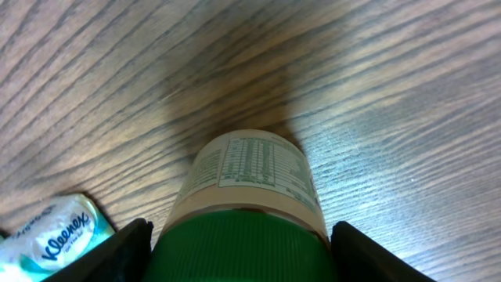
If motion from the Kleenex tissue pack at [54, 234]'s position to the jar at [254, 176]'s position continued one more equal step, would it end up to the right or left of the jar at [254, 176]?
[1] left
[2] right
2
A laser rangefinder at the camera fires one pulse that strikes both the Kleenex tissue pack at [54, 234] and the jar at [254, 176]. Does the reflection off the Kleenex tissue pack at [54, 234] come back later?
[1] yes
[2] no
1
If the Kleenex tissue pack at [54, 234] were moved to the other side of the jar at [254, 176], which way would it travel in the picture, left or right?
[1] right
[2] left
1
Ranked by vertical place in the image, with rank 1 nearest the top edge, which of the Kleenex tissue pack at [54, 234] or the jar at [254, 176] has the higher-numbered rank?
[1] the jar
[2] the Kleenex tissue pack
2
